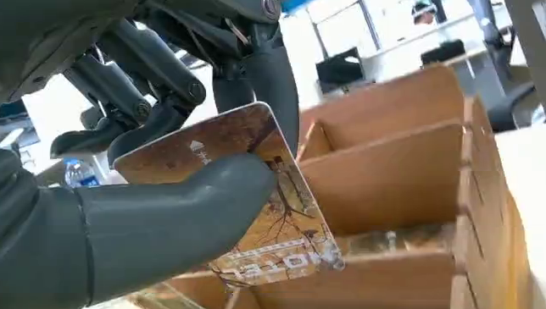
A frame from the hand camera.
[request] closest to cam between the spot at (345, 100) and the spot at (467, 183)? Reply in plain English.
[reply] Going with the spot at (467, 183).
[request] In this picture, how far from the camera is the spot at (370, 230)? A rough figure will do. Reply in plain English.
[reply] Roughly 22 cm.
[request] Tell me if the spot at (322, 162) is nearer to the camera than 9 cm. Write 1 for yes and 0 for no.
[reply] 0
